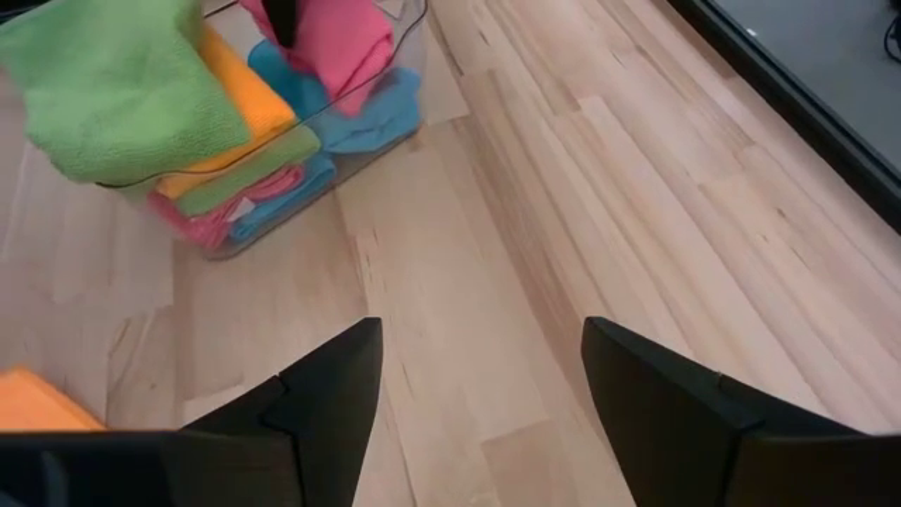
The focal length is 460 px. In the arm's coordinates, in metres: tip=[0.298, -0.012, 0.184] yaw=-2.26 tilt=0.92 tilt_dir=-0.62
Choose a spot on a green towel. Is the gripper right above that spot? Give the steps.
Green towel: at (133, 113)
Where the gripper would land: (489, 458)
Offset right in the picture ≈ -0.195 m
Offset up in the picture ≈ 0.161 m
Picture right, in the arm's axes = (cos(yaw), sin(yaw)) = (cos(-2.26), sin(-2.26)) = (-0.636, -0.772)
Picture up, in the arm's axes = (-sin(yaw), cos(yaw)) = (0.772, -0.636)
Move = offset right × picture right + offset up × picture up = -0.195 × (-0.636, -0.772) + 0.161 × (0.772, -0.636) = (0.248, 0.048) m
Target = tip + move = (0.298, -0.012) + (0.248, 0.048) = (0.546, 0.036) m
Distance to move = √(0.248² + 0.048²) = 0.253 m
Lined up (within 0.02 m)? 0.253 ≥ 0.02, so no
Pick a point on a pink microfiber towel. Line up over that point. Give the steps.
Pink microfiber towel: at (342, 49)
Where the gripper would land: (489, 458)
Offset right in the picture ≈ -0.097 m
Offset up in the picture ≈ 0.264 m
Picture right, in the arm's axes = (cos(yaw), sin(yaw)) = (cos(-2.26), sin(-2.26)) = (-0.636, -0.772)
Picture up, in the arm's axes = (-sin(yaw), cos(yaw)) = (0.772, -0.636)
Move = offset right × picture right + offset up × picture up = -0.097 × (-0.636, -0.772) + 0.264 × (0.772, -0.636) = (0.266, -0.093) m
Target = tip + move = (0.298, -0.012) + (0.266, -0.093) = (0.564, -0.105) m
Distance to move = √(0.266² + (-0.093)²) = 0.282 m
Lined up already (within 0.02 m)? 0.282 ≥ 0.02, so no
